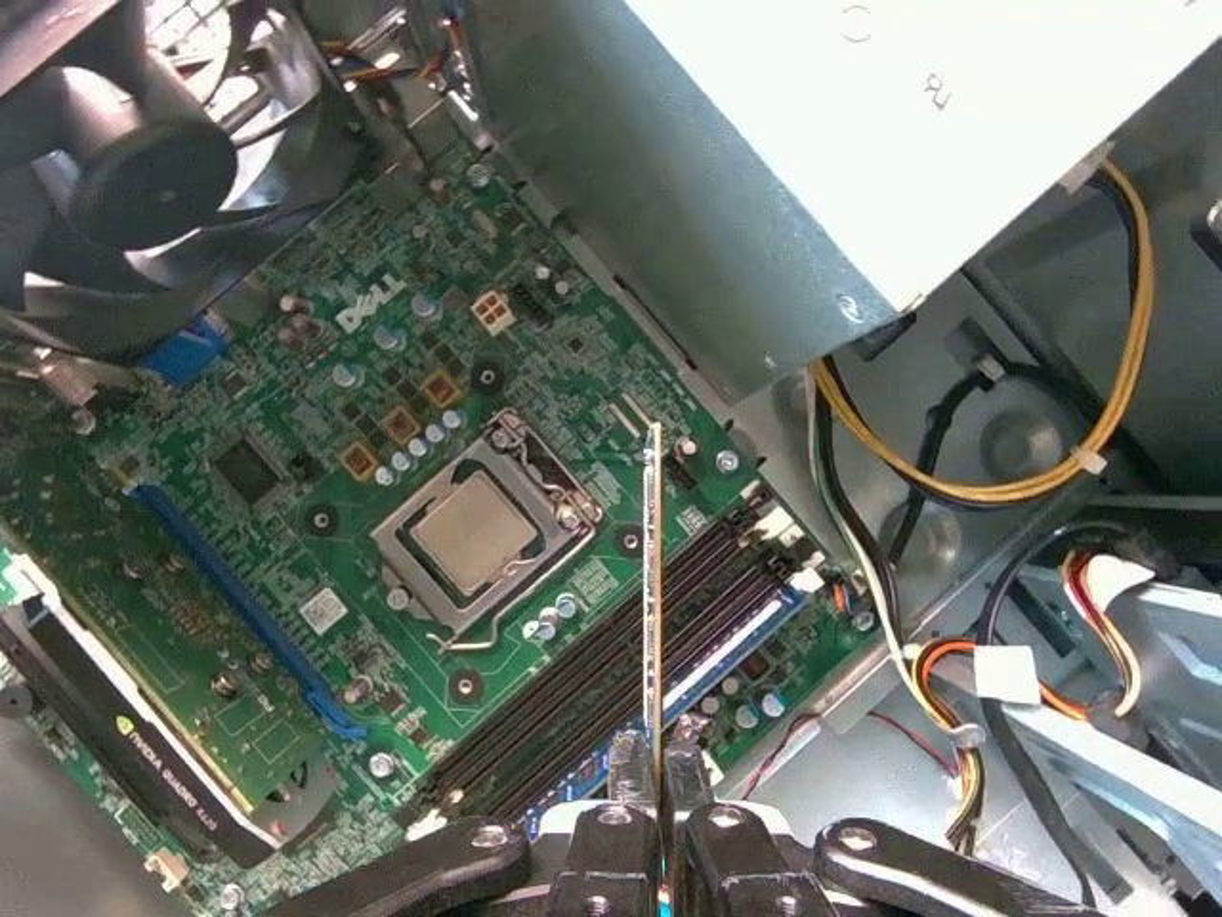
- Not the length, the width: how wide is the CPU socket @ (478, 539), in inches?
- 2.8 in.
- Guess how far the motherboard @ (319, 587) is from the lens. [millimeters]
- 258 mm.
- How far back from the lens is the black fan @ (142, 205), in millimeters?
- 160 mm.
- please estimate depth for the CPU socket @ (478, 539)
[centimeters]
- 25.4 cm.
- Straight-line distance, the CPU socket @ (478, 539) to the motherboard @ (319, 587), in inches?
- 2.3 in.
